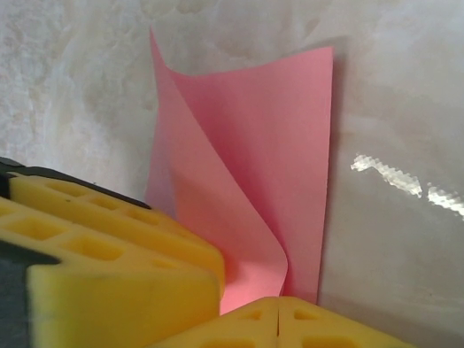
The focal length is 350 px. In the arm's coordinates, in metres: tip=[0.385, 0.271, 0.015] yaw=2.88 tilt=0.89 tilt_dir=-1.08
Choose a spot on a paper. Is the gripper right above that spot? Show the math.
Paper: at (241, 148)
Where the gripper would land: (280, 314)
Gap right in the image ≈ -0.018 m
Gap up in the image ≈ 0.049 m
Image right, in the arm's axes = (cos(yaw), sin(yaw)) = (cos(2.88), sin(2.88)) = (-0.966, 0.259)
Image up, in the arm's axes = (-sin(yaw), cos(yaw)) = (-0.259, -0.966)
Move = gap right × image right + gap up × image up = -0.018 × (-0.966, 0.259) + 0.049 × (-0.259, -0.966) = (0.005, -0.052) m
New position = tip + move = (0.385, 0.271) + (0.005, -0.052) = (0.390, 0.219) m
Length of the move = √(0.005² + (-0.052)²) = 0.052 m
Lined up (within 0.02 m)? 0.052 ≥ 0.02, so no
